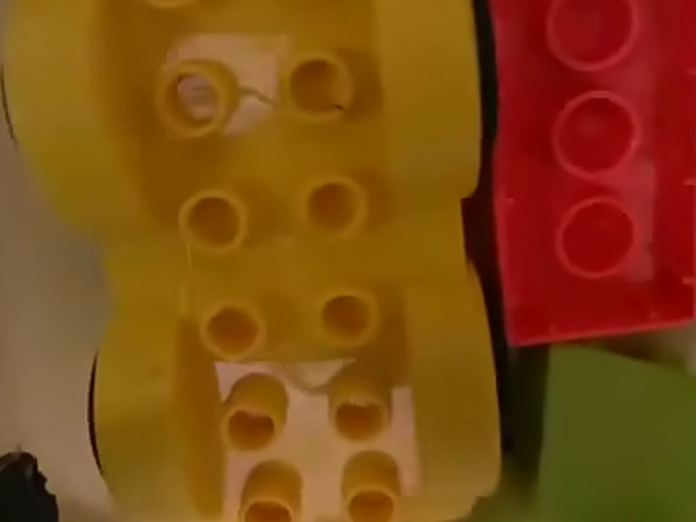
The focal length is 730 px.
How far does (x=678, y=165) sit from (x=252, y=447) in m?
0.078

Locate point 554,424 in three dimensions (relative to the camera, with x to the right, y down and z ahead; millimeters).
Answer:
(32, 25, 112)

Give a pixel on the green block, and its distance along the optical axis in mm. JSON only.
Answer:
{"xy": [633, 452], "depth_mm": 112}

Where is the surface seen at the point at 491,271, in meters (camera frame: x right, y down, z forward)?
(0.023, 0.002, 0.117)

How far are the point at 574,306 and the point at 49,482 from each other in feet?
0.332

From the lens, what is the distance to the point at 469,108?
9.1cm

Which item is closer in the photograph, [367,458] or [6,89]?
[6,89]

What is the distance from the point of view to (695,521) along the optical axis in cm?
10.8

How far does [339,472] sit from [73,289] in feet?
0.183

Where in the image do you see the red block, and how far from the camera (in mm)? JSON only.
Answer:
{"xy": [543, 180], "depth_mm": 108}

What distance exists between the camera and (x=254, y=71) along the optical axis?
9.6 centimetres

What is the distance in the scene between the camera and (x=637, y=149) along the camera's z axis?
0.105 meters

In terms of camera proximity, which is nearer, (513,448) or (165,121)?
(165,121)

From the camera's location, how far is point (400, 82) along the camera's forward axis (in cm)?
8.9

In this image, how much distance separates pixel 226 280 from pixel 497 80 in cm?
4.8

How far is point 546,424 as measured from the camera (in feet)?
0.366

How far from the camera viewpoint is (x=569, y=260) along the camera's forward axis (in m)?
0.110

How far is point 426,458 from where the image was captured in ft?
0.357
